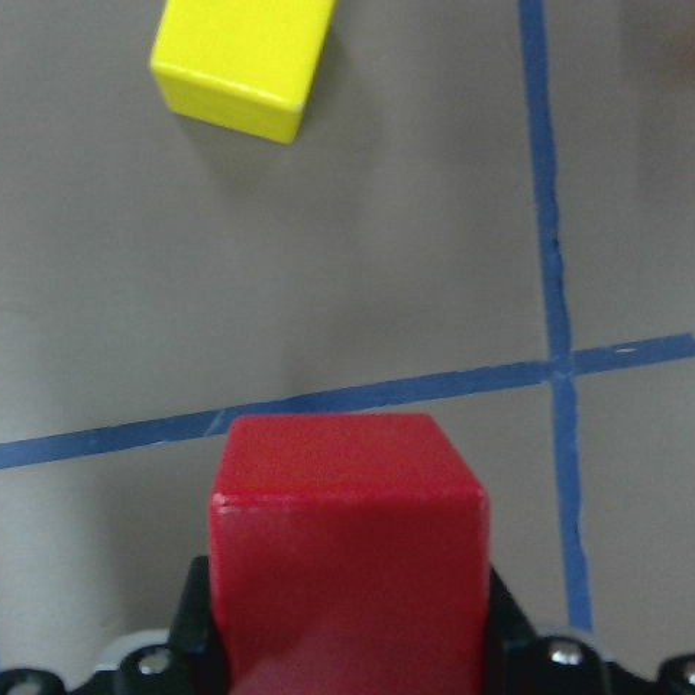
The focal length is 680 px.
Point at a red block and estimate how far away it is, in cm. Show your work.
Position in the image: (349, 571)
Endpoints: (212, 554), (487, 554)
Size in the image = 487 − 212 = 275 px
Actual size ≈ 5.2 cm
Depth = focal length × actual size ÷ size in the image = 680 × 5.2 ÷ 275 = 12.9 cm
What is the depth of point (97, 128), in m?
0.25
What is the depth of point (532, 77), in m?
0.25
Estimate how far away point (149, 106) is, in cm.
24.8
